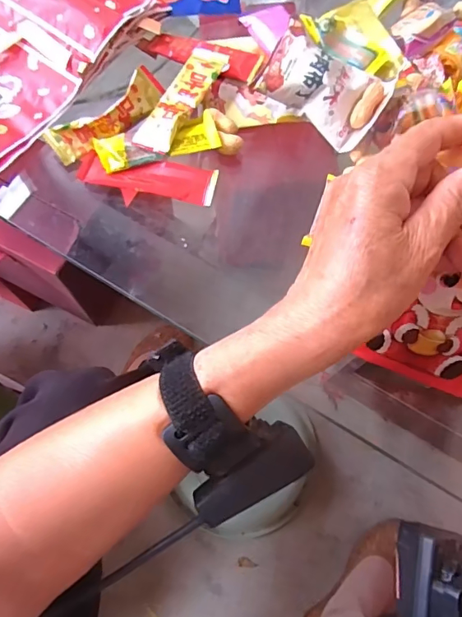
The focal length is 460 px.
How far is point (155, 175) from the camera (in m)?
0.367
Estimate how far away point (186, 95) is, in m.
0.378
